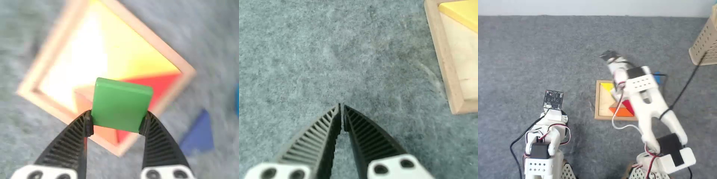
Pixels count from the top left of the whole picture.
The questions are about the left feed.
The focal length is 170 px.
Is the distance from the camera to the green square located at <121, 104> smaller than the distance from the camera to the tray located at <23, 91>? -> yes
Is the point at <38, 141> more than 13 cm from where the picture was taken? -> yes
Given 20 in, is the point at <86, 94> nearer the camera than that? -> yes
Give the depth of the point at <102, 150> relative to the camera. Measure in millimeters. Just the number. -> 195
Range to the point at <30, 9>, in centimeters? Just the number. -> 15.1
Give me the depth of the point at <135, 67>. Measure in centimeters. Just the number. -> 15.9
